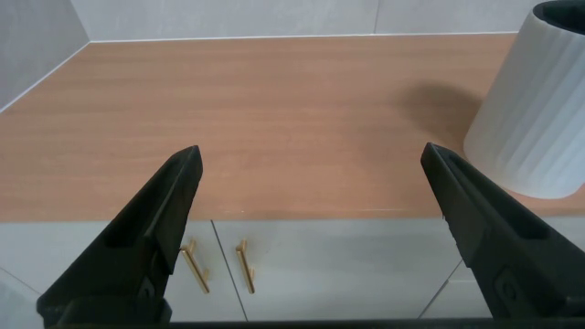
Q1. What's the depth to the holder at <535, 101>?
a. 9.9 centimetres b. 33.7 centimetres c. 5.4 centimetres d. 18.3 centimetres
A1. b

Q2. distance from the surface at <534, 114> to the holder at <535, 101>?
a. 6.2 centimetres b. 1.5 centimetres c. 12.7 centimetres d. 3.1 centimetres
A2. b

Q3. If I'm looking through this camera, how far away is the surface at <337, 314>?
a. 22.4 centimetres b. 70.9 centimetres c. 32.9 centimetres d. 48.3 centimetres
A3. b

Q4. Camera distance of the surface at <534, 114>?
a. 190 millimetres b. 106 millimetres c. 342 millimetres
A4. c

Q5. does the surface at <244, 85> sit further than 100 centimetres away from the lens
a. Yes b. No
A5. b

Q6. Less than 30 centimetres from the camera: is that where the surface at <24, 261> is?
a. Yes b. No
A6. b

